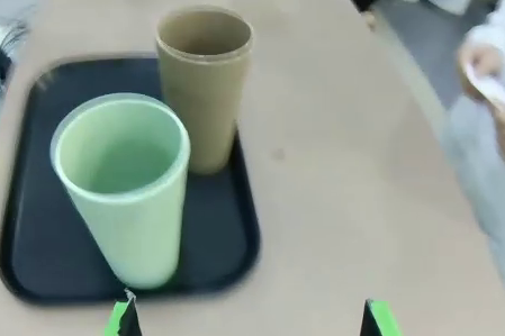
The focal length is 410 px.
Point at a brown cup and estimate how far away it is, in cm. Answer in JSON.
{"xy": [203, 41], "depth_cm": 37.3}
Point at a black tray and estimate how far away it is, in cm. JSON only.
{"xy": [51, 262], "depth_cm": 36.7}
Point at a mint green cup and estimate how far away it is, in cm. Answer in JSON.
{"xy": [120, 147], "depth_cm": 30.3}
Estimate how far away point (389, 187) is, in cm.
47.1
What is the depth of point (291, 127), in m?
0.506
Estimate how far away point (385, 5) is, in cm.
252.1
